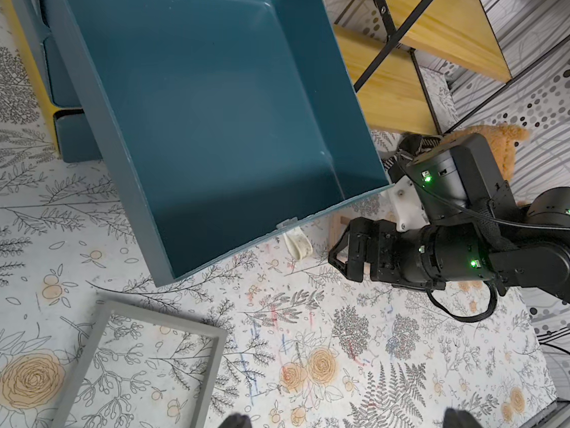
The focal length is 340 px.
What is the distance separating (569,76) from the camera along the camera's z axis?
0.624 m

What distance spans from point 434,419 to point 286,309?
259mm

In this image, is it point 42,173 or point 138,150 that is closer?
point 138,150

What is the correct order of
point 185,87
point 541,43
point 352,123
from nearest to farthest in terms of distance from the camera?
point 185,87 < point 352,123 < point 541,43

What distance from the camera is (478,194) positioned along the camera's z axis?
265 millimetres

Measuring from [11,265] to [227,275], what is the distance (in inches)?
6.96

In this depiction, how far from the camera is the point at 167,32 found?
0.887 ft

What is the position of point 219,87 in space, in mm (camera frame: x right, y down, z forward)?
(-48, -91, 282)

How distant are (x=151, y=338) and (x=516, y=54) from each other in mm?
875

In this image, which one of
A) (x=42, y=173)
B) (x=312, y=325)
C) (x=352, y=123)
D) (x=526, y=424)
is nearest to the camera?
(x=352, y=123)

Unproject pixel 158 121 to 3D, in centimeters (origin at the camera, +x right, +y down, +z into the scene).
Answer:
(-8.3, -5.8, 25.3)

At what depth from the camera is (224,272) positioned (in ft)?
1.279

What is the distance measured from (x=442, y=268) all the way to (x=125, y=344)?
30.4cm

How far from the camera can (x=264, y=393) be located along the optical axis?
359 millimetres

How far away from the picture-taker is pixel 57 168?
1.197 ft

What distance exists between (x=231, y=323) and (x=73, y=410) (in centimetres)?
14.1

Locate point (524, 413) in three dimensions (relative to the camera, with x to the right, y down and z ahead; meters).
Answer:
(0.409, 0.319, 0.507)

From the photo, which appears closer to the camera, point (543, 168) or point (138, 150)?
point (138, 150)

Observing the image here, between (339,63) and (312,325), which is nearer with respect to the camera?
(339,63)

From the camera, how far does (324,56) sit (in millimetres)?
298

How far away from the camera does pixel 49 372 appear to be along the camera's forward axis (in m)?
0.304

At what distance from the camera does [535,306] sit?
0.675 metres

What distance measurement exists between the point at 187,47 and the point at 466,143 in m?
0.230
